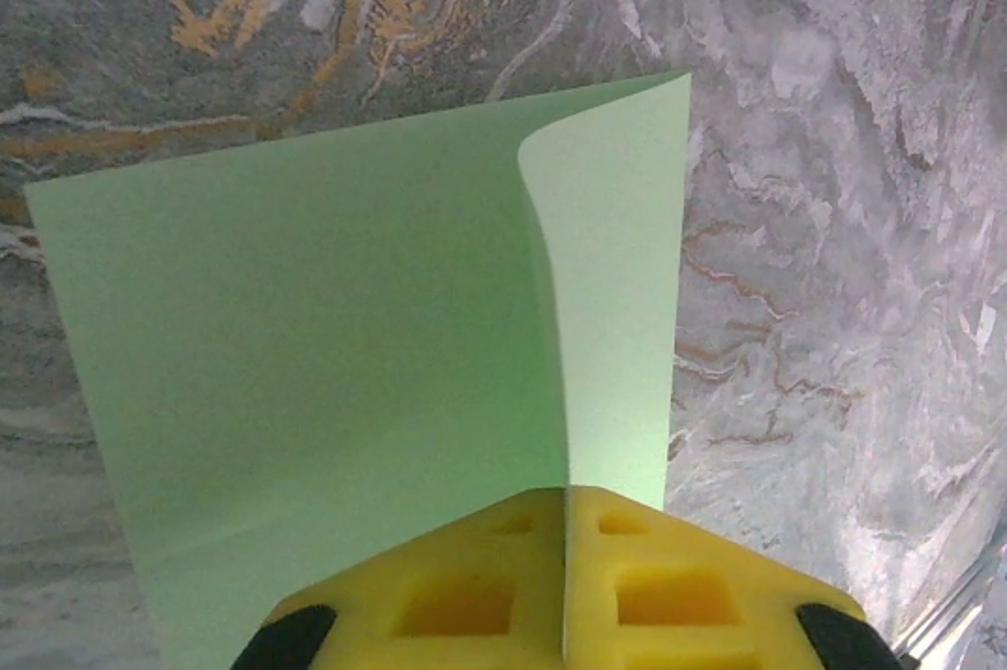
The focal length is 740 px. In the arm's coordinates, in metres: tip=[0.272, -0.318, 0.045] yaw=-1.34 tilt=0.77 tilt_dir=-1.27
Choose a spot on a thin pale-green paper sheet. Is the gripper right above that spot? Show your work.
Thin pale-green paper sheet: pixel (346, 336)
Where the gripper would land: (434, 434)
Offset right in the picture ≈ -0.012 m
Offset up in the picture ≈ 0.021 m
Picture right, in the arm's axes = (cos(yaw), sin(yaw)) = (cos(-1.34), sin(-1.34)) = (0.229, -0.973)
Picture up, in the arm's axes = (-sin(yaw), cos(yaw)) = (0.973, 0.229)
Move = offset right × picture right + offset up × picture up = -0.012 × (0.229, -0.973) + 0.021 × (0.973, 0.229) = (0.018, 0.016) m
Goal = tip + move = (0.272, -0.318) + (0.018, 0.016) = (0.290, -0.302) m
Distance to move = √(0.018² + 0.016²) = 0.024 m
Lined up (within 0.02 m)? 0.024 ≥ 0.02, so no
